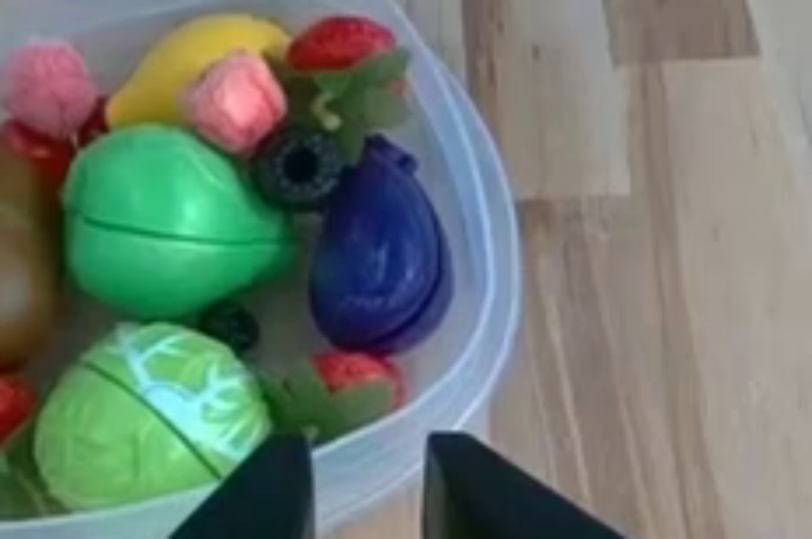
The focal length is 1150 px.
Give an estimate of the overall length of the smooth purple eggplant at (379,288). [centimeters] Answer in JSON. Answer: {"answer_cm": 5.5}
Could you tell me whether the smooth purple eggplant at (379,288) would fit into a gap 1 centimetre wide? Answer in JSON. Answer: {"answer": false}
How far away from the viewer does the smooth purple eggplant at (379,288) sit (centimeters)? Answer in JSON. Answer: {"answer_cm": 27.8}
